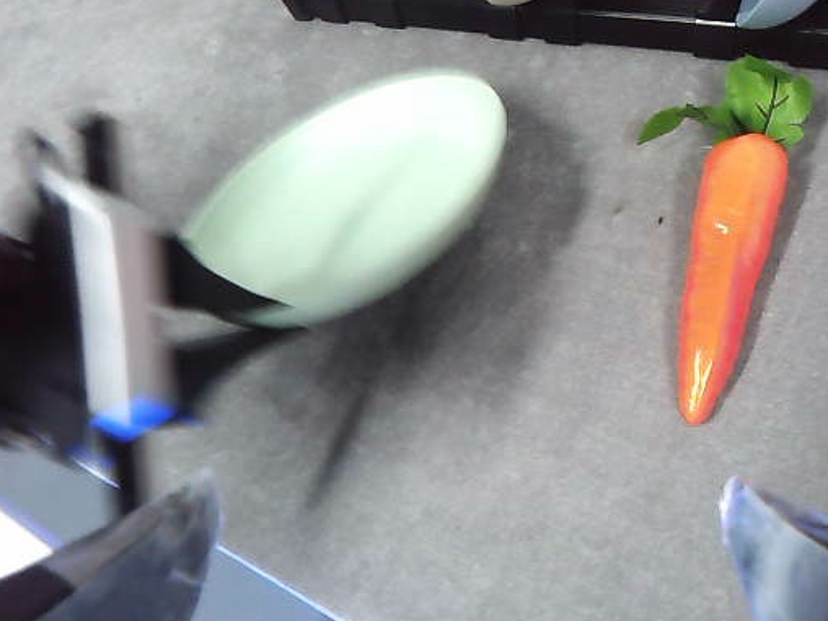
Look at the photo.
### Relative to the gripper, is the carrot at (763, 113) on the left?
nope

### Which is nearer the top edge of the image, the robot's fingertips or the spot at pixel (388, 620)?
The robot's fingertips are closer to the top edge than the spot at pixel (388, 620).

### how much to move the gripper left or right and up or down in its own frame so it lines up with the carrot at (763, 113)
It's 0.139 m right and 0.053 m up.

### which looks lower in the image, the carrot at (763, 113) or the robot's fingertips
In the image, the robot's fingertips appear lower than the carrot at (763, 113).

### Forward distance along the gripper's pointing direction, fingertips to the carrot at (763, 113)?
Still 0.260 m.

